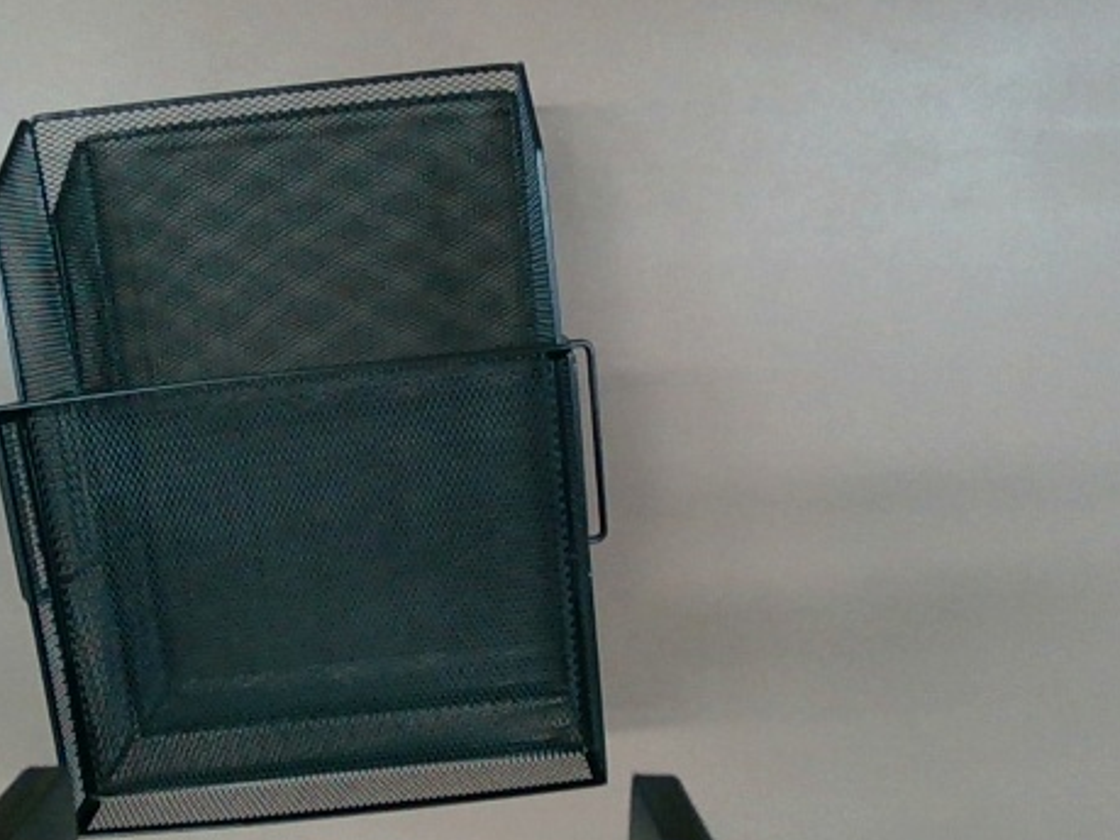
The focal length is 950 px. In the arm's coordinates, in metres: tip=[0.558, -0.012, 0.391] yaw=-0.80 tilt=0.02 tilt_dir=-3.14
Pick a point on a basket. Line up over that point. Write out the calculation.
Basket: pixel (296, 484)
Where the gripper would land: (408, 468)
Gap right in the picture ≈ -0.066 m
Gap up in the picture ≈ -0.009 m
Picture right, in the arm's axes = (cos(yaw), sin(yaw)) = (cos(-0.80), sin(-0.80)) = (0.697, -0.717)
Picture up, in the arm's axes = (-sin(yaw), cos(yaw)) = (0.717, 0.697)
Move = gap right × picture right + gap up × picture up = -0.066 × (0.697, -0.717) + (-0.009) × (0.717, 0.697) = (-0.052, 0.041) m
Target = tip + move = (0.558, -0.012) + (-0.052, 0.041) = (0.506, 0.029) m
Distance to move = √((-0.052)² + 0.041²) = 0.066 m
Lined up before moving (within 0.02 m)? 0.066 ≥ 0.02, so no
